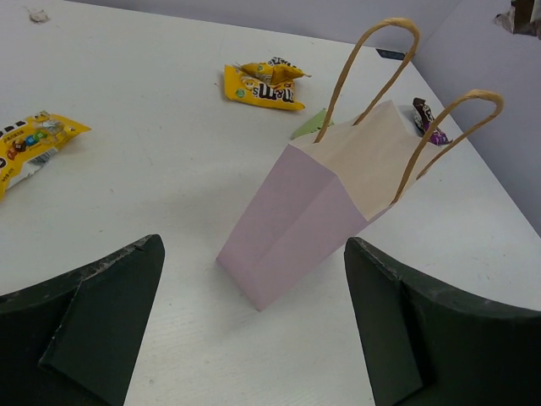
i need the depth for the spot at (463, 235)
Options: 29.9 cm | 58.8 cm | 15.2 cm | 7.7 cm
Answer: 58.8 cm
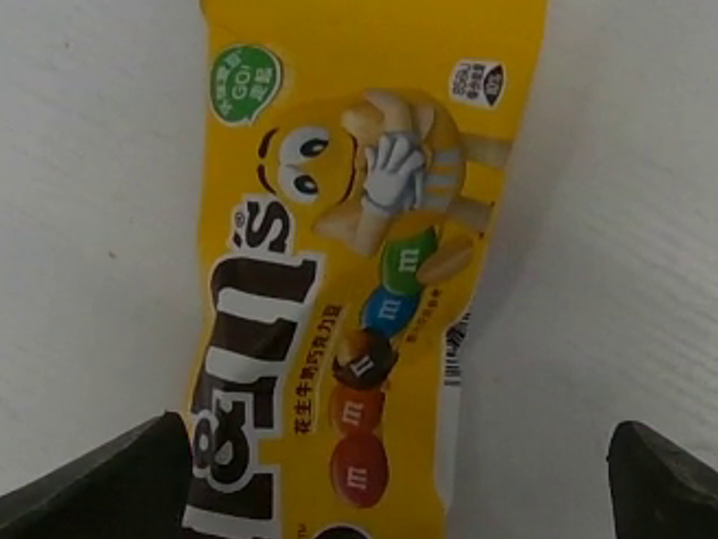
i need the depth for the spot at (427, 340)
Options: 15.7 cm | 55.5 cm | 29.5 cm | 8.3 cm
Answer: 15.7 cm
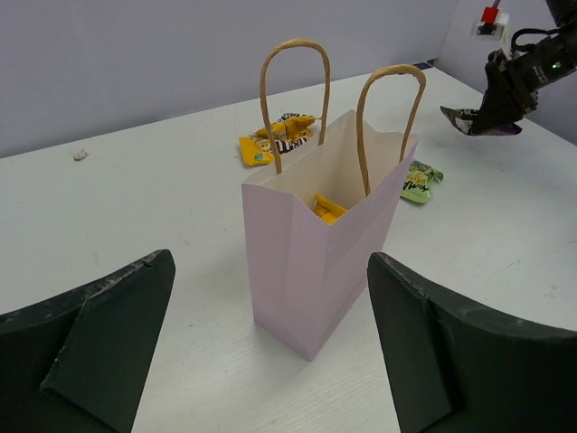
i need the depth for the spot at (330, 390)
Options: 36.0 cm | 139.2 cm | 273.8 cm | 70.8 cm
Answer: 36.0 cm
